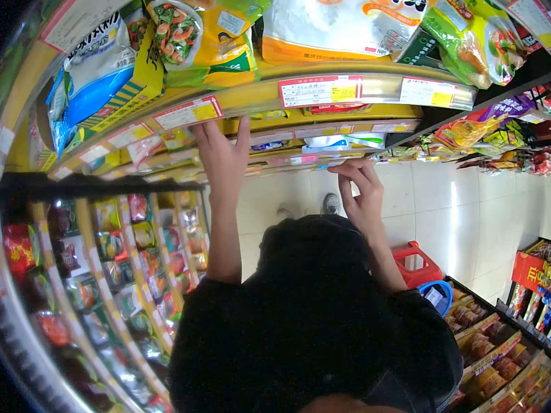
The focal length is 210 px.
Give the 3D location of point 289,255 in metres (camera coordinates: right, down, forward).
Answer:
(0.032, 0.112, 0.472)

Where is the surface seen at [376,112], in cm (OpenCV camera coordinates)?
(20.1, -19.0, 36.2)

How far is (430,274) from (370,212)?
1.16m

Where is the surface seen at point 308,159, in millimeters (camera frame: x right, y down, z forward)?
(124, -179, 786)

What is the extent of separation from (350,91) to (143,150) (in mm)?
439

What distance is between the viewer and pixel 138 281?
2.407 ft

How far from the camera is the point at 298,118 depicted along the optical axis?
1.262 feet

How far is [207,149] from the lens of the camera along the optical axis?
0.32 metres

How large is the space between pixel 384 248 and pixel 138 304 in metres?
0.95

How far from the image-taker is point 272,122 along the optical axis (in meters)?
0.38

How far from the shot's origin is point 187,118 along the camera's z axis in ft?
0.80

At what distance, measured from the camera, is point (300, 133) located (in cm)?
41.2

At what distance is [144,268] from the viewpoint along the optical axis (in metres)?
0.81

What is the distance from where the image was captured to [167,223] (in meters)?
1.07

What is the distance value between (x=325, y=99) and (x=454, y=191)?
1.75m

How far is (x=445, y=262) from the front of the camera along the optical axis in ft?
4.68

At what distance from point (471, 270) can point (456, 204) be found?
0.80 meters
